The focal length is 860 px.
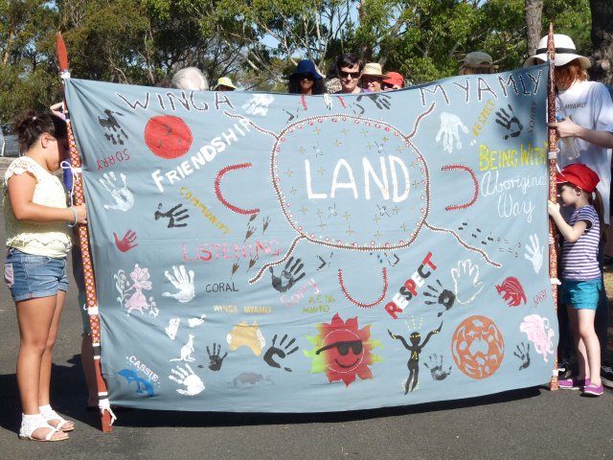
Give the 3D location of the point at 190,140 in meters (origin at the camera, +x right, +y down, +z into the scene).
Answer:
(-0.59, -0.46, 4.39)

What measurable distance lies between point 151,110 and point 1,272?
6.26 meters

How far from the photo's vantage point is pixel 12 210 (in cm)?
427

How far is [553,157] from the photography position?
16.2ft

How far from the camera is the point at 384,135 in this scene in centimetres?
462

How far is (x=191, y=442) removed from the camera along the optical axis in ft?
14.1

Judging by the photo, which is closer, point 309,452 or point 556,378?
point 309,452

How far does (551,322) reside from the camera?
490cm

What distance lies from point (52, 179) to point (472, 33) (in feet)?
82.2

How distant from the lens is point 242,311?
172 inches

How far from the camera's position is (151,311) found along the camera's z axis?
171 inches

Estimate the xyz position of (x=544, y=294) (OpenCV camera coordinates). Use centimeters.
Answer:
(136, 37, 490)

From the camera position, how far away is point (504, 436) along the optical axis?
4281mm

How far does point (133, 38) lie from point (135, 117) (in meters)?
33.5

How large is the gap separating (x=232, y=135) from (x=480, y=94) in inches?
57.1

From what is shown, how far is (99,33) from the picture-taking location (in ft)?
115

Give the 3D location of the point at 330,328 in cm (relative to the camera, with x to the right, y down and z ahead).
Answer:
(13, 51, 447)

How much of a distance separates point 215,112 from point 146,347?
1251mm

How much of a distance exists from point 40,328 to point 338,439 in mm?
1598
